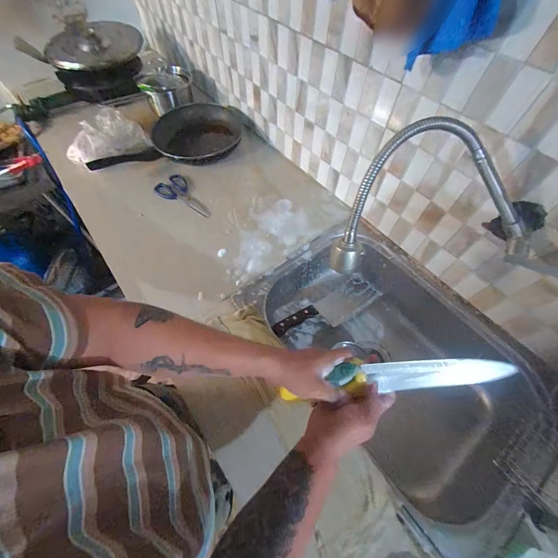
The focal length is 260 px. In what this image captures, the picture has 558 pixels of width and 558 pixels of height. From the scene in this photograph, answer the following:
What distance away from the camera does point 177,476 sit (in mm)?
324

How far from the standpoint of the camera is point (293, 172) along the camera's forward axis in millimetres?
791

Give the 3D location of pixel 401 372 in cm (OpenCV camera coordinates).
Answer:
(18.3, 13.8, 38.7)

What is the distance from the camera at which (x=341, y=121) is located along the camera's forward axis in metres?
0.581

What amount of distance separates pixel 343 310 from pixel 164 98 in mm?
886

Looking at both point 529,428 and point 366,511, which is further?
point 529,428

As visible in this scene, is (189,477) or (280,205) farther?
(280,205)

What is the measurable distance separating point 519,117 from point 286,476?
579mm

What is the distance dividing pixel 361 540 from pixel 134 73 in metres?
1.328

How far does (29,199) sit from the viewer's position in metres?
0.976

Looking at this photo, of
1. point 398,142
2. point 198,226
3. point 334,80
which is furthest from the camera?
point 198,226

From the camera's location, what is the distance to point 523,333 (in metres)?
0.512

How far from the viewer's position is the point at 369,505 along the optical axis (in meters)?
0.407

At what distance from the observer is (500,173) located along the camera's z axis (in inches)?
16.17

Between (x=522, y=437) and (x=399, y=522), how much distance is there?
29.9cm

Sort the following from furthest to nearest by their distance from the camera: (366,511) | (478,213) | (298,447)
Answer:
(478,213) → (366,511) → (298,447)

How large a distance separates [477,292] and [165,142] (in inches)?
39.71

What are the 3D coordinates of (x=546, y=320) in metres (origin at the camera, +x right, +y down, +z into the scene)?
(0.487, 0.076, 0.475)

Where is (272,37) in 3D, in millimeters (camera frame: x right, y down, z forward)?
(-14, -567, 613)

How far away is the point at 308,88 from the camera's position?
0.608 meters

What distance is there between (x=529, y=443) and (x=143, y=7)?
1.837 meters

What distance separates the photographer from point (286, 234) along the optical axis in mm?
673

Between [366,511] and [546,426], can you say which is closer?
[366,511]
